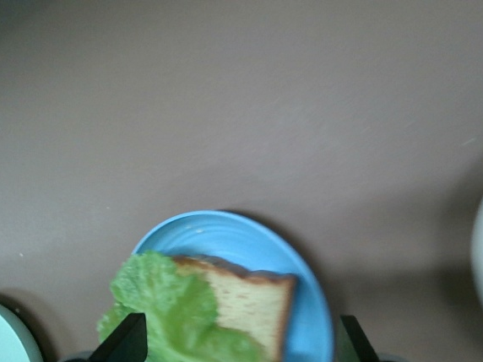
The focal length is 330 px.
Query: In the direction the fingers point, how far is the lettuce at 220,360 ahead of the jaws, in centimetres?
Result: approximately 8.8 centimetres
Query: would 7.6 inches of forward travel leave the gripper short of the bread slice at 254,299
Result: no
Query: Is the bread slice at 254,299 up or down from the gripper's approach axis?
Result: down
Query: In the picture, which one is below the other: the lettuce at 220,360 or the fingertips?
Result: the lettuce at 220,360
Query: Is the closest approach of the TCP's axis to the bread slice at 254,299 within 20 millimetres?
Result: no
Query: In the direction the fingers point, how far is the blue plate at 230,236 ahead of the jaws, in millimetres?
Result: approximately 122 millimetres
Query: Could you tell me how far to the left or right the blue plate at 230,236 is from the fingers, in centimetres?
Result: 2.0 centimetres to the left
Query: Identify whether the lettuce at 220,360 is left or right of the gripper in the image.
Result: left
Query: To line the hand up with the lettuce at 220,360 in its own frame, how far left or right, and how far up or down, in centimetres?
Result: 2.5 centimetres to the left, 7.6 centimetres down
